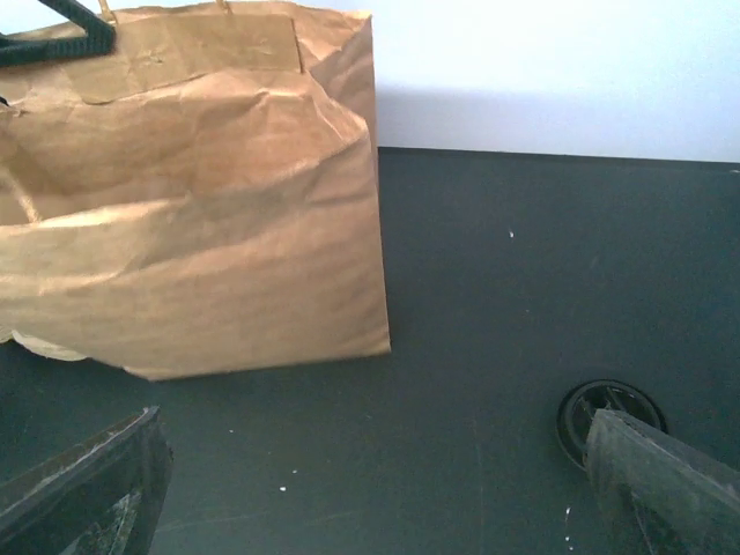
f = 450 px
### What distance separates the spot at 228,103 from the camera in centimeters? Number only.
32

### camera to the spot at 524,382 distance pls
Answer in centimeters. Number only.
44

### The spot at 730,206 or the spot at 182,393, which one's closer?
spot at 182,393

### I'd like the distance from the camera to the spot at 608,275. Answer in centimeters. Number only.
51

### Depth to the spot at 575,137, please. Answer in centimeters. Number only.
63

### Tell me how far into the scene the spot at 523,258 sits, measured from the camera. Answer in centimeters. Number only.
54

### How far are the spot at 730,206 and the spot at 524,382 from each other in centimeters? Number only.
37

